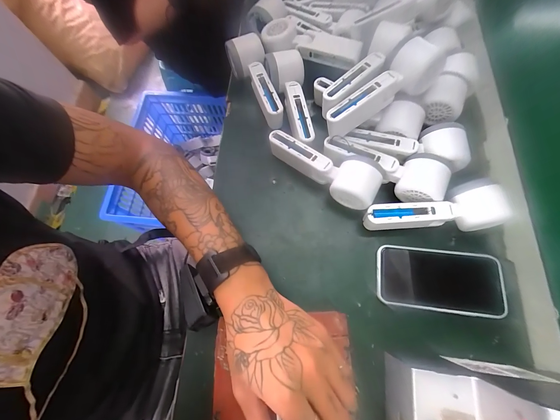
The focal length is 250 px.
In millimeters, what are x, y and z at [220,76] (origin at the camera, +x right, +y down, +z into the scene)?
(-184, -413, 780)

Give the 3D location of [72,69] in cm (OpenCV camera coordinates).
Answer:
(-99.0, -67.1, 119.8)

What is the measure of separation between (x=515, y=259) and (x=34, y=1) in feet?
6.21

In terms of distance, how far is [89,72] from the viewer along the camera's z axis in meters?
1.27

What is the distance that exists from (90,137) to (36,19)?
5.048 feet

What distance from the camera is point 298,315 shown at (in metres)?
0.25

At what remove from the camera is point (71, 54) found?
49.13 inches

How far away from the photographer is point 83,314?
29.6 cm

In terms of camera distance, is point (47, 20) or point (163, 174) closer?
point (163, 174)

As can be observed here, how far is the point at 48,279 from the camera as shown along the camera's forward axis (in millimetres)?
248

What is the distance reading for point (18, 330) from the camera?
0.22 metres

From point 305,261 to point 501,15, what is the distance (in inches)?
48.19

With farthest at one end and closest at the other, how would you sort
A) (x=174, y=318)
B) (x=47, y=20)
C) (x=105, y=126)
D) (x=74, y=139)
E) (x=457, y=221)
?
(x=47, y=20)
(x=174, y=318)
(x=457, y=221)
(x=105, y=126)
(x=74, y=139)

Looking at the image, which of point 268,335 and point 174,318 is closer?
point 268,335

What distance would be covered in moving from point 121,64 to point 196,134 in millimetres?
606

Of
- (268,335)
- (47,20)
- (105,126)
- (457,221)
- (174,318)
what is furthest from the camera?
(47,20)

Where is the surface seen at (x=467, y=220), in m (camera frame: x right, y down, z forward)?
(0.232, 0.014, 0.312)

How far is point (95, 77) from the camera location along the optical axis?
128.0cm

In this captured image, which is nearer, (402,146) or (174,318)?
(402,146)

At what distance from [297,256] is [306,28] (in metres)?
0.37

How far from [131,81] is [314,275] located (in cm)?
142.1

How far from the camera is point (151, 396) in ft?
1.28

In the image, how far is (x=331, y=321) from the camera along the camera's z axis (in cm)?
28.3
